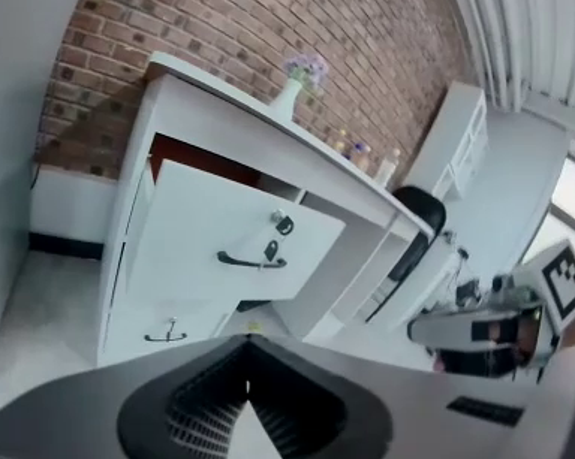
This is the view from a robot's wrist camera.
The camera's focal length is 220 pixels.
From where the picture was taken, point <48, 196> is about 52.7 centimeters away.
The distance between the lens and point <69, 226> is 61.8 centimeters.
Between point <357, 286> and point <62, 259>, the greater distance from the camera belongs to point <357, 286>.
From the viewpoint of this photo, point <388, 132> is 140.6 centimeters away.
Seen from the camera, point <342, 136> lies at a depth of 118.0 centimeters.
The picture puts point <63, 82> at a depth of 41.6 centimeters.
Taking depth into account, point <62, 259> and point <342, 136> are 144.3 centimeters apart.
